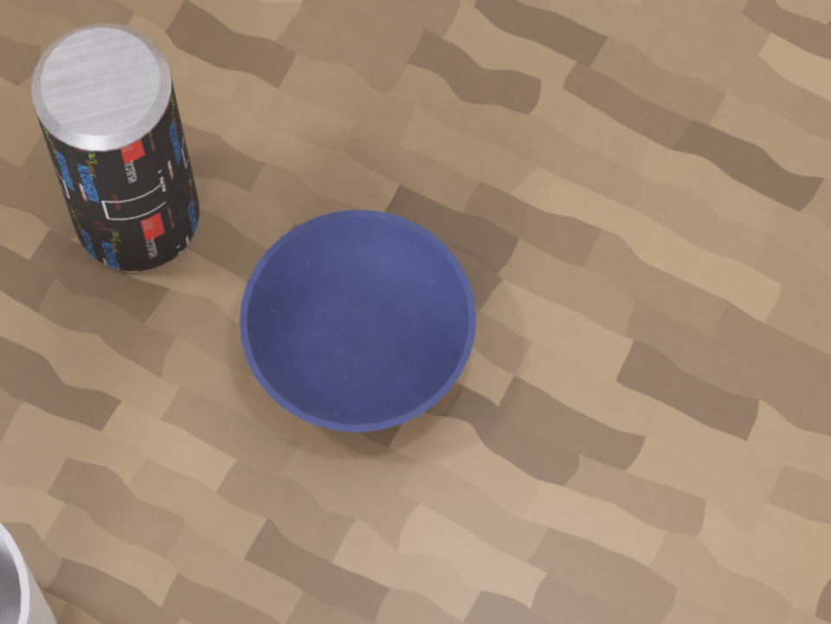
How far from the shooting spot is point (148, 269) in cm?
118.7

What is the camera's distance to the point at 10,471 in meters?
1.163

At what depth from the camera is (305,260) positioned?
3.860ft

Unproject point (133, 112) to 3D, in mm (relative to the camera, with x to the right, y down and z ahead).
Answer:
(-106, -75, 1072)

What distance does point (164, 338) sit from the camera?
1.183 metres

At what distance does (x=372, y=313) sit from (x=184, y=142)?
11.1cm

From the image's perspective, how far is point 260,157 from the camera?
121.1cm

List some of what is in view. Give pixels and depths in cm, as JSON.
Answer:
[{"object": "bowl", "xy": [357, 321], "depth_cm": 118.0}]

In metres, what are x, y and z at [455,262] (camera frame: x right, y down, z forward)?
(0.016, -0.020, 1.161)

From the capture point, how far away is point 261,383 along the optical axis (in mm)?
1144

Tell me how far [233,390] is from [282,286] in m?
0.047

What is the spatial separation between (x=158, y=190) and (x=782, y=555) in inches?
11.38

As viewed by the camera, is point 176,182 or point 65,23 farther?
point 65,23

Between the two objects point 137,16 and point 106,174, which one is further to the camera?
point 137,16

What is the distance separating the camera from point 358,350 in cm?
117.5

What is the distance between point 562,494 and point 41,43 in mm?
300

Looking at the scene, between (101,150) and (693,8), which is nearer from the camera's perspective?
(101,150)

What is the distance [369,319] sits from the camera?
46.46 inches
